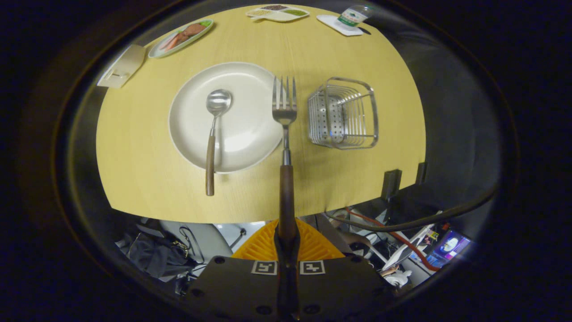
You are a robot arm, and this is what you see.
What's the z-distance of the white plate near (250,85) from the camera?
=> 21.3 centimeters
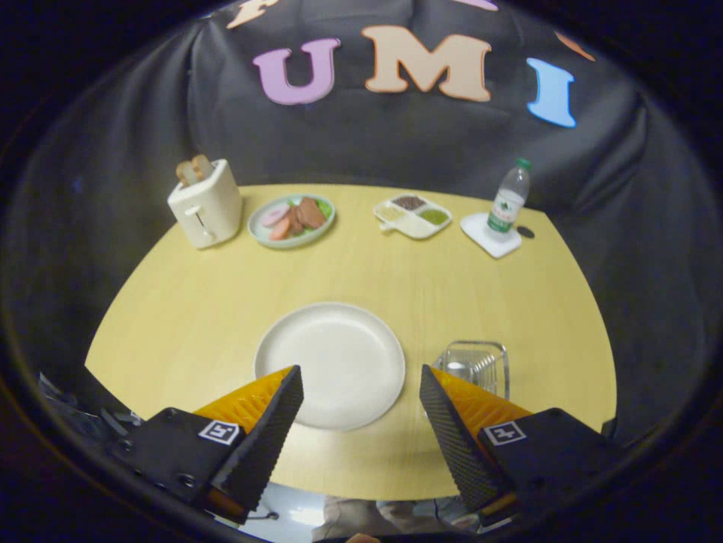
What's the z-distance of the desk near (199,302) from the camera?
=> 38.8 centimeters
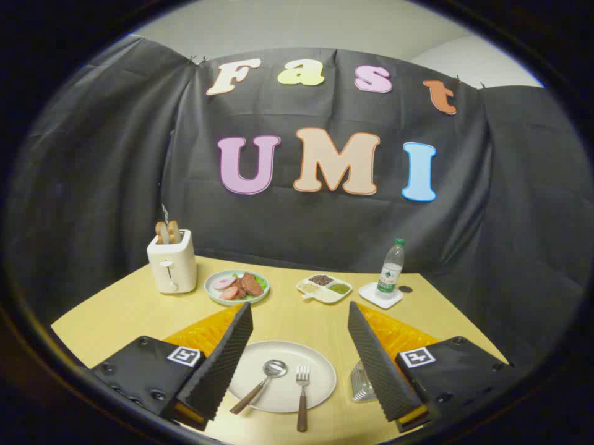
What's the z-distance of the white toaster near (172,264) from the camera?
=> 49.7 centimeters
